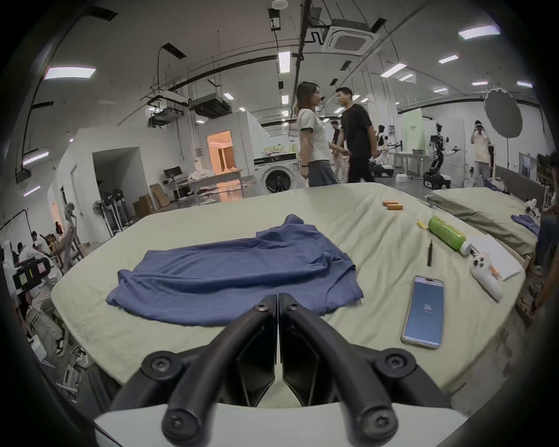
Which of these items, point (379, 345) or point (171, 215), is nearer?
point (379, 345)

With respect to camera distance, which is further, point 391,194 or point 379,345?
point 391,194

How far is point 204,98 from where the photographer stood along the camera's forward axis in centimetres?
441.5

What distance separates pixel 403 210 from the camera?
0.568 metres

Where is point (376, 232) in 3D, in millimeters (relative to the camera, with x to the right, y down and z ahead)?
(300, 26, 459)

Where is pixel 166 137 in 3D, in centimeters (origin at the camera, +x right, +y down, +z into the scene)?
(-461.2, -353.2, 509.8)

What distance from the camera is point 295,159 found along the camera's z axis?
210.3 cm

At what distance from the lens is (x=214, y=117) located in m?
5.855

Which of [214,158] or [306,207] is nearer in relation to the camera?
[306,207]

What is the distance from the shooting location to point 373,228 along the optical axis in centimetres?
48.3

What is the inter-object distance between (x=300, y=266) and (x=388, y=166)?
5146 millimetres

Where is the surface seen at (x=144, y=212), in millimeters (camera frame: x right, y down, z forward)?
(-4636, -412, 4439)

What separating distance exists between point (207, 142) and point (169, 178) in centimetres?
245.4

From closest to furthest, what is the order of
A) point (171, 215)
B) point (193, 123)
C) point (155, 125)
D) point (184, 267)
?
point (184, 267)
point (171, 215)
point (155, 125)
point (193, 123)

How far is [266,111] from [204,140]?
386.7cm

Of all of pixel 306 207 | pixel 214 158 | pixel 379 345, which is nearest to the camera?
pixel 379 345

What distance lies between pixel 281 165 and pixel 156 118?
19.793ft

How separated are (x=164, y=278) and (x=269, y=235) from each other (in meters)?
0.330

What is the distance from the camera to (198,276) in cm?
39.0

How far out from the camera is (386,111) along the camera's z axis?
16.011ft

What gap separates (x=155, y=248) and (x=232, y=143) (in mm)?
7041

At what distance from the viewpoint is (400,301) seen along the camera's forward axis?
0.740 feet

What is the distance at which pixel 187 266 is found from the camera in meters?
0.434
